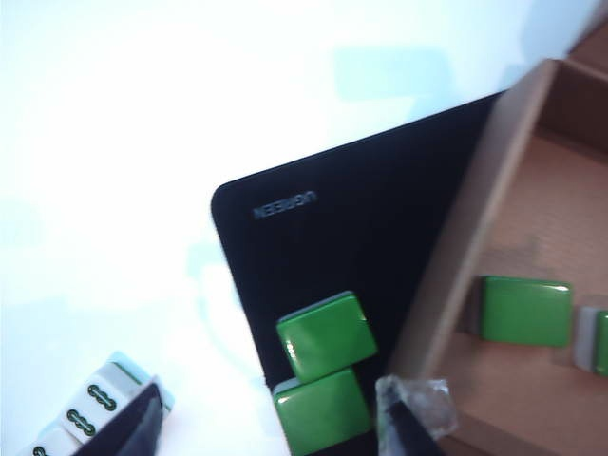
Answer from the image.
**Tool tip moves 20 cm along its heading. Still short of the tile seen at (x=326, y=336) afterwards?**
No.

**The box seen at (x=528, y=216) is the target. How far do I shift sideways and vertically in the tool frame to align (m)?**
right 0.127 / down 0.030

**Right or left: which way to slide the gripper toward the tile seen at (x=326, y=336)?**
right

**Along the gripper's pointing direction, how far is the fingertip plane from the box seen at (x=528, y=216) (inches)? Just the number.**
5.9

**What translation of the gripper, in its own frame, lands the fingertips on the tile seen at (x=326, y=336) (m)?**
right 0.015 / down 0.074 / forward 0.099

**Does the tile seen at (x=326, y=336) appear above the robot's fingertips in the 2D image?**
Yes.

